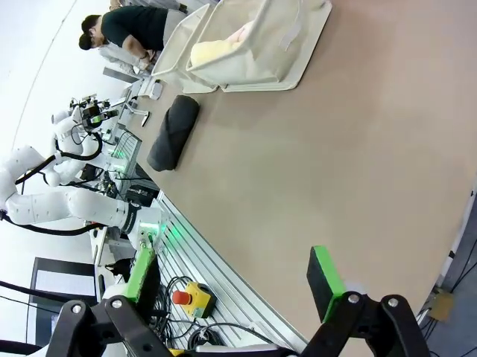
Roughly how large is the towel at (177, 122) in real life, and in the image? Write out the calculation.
True span ≈ 22.8 cm
Opposite edges: (157, 171), (189, 96)
Span in the image = √((189 − 157)² + (171 − 96)²) = 82 px
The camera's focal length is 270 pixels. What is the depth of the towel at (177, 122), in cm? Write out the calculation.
Distance = focal length × true span / span in the image = 270 × 22.8 / 82 = 75.1 cm
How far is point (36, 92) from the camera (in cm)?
363.4
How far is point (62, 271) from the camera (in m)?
1.188
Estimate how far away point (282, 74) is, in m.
0.434
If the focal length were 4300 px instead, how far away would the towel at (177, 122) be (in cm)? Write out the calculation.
Distance = focal length × true span / span in the image = 4300 × 22.8 / 82 = 1195.6 cm
